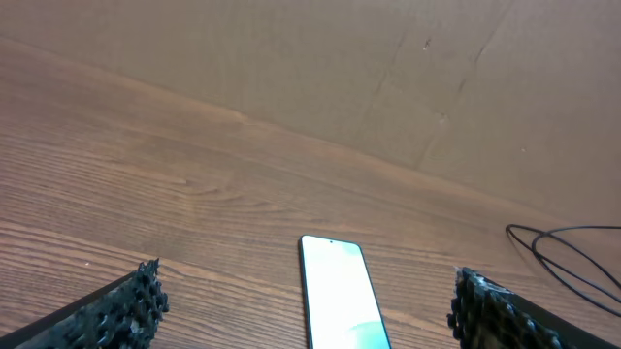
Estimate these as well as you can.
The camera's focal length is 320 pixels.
What's the left-right, up-down, front-back correction to get the jaws on the phone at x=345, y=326?
right by 31 mm, down by 172 mm, forward by 121 mm

